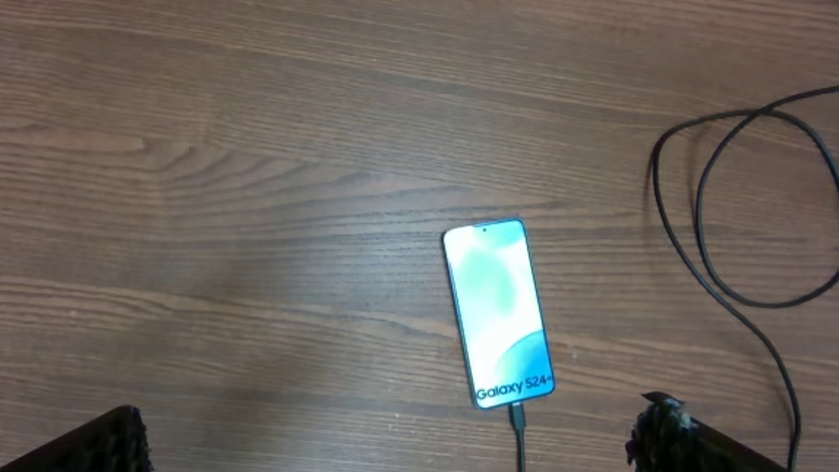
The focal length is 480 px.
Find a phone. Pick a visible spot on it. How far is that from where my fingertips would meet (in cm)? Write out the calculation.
Where the fingertips would meet: at (372, 433), depth ≈ 9.5 cm
Phone: at (504, 343), depth ≈ 41.4 cm
Ahead = object depth - fingertip depth = 41.4 - 9.5 = 31.9 cm
Right of the fingertips ≈ 11.1 cm
Down from the fingertips ≈ 3.5 cm
Straight-line distance = √(ahead² + right² + down²) = √(31.9² + 11.1² + 3.5²) = 34.0 cm
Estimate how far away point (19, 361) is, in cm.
36.3
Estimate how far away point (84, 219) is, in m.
0.376
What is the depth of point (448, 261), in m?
0.411
